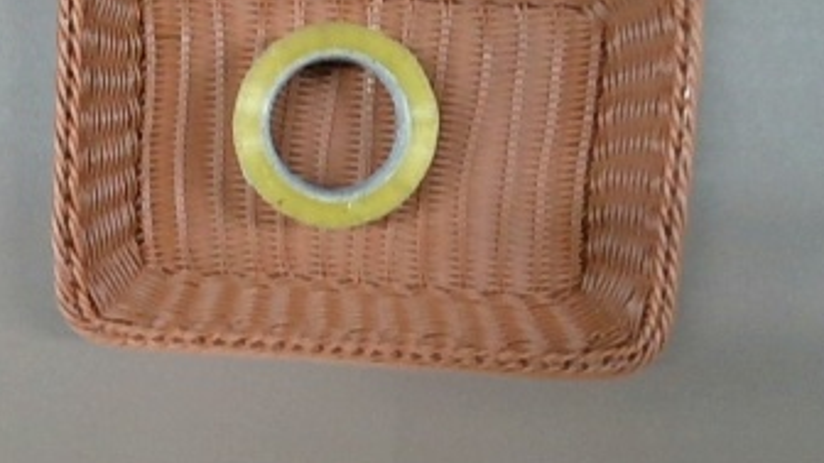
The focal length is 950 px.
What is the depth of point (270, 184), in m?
0.54
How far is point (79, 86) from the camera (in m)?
0.52
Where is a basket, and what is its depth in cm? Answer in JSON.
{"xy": [528, 260], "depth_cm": 58.5}
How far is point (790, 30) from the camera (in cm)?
56.8
